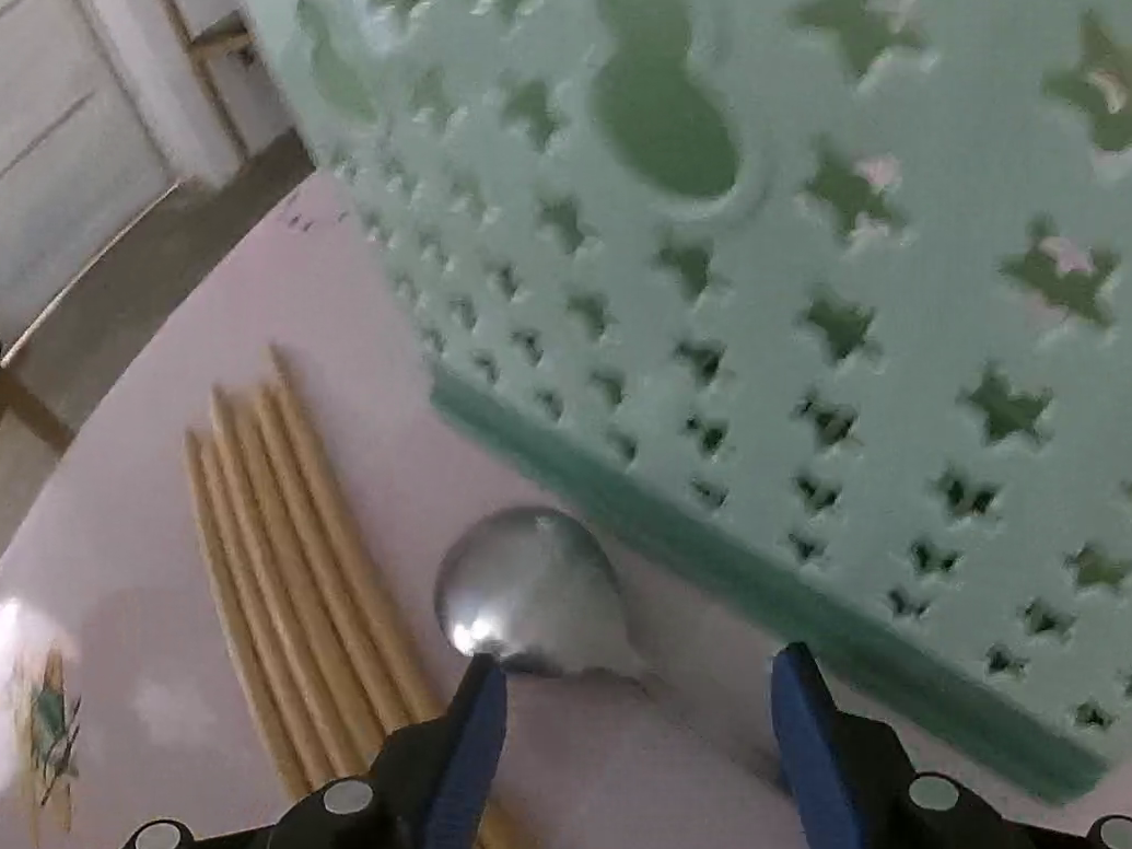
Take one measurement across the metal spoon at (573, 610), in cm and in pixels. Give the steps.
True size ≈ 3.1 cm
Edges: (553, 676), (595, 540)
Size in pixels = √((595 − 553)² + (676 − 540)²) = 142 px
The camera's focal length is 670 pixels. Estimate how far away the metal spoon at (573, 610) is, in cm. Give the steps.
Distance = focal length × true size / size in pixels = 670 × 3.1 / 142 = 14.6 cm
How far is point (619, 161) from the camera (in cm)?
6.8
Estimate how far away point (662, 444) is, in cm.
11.6
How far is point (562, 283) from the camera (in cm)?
9.5
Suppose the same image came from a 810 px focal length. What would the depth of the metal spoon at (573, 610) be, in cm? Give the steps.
Distance = focal length × true size / size in pixels = 810 × 3.1 / 142 = 17.7 cm
